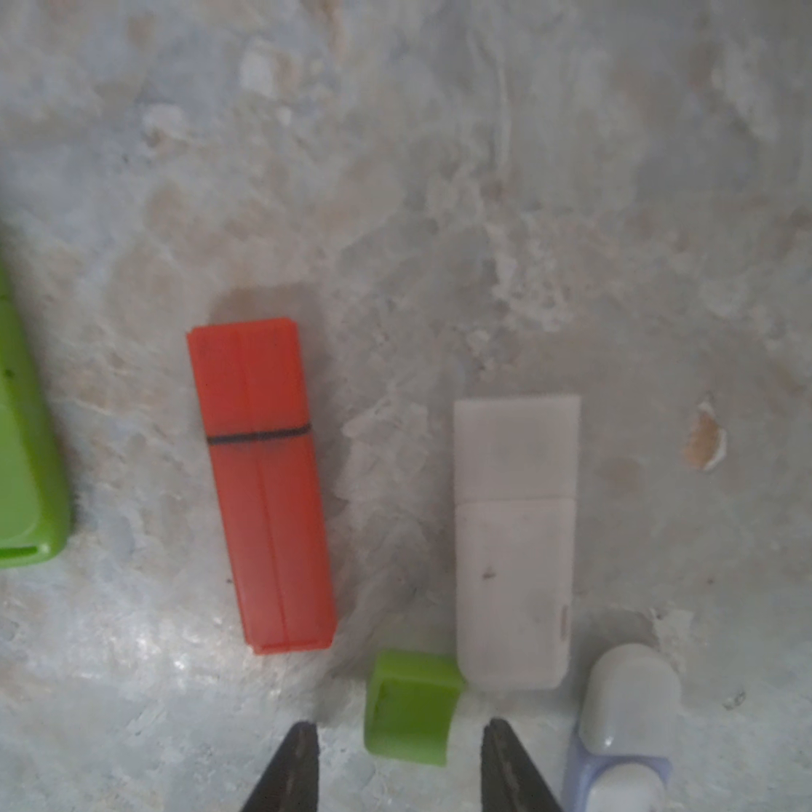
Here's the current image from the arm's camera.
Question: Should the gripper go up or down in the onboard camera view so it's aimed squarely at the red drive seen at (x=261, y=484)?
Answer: Up.

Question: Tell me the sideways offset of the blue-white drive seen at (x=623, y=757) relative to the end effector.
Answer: Right: 4.5 centimeters.

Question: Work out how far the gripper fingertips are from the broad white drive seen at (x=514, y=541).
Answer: 4.3 centimeters.

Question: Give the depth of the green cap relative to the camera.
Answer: 9.4 centimeters.

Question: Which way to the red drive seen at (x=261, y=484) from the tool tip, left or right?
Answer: Left.

